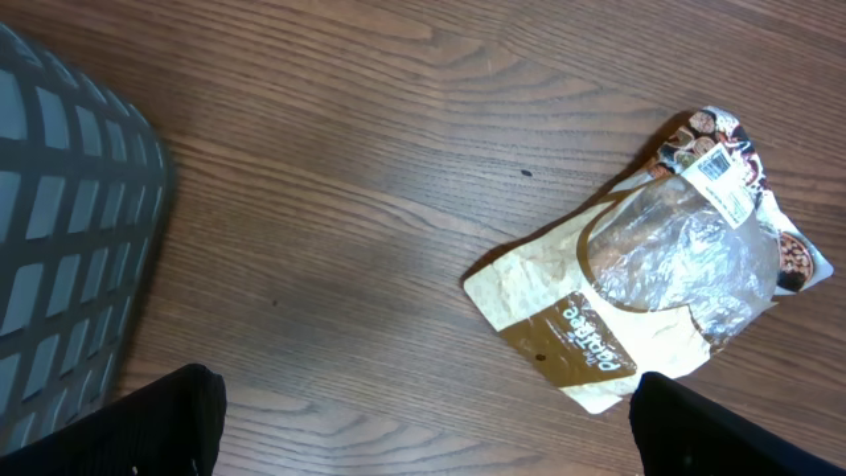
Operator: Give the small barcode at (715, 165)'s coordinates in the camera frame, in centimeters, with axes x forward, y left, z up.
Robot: [28.8, -19.7, 5.0]
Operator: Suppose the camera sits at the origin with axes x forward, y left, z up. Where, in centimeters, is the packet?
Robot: [27.9, -13.0, -3.7]
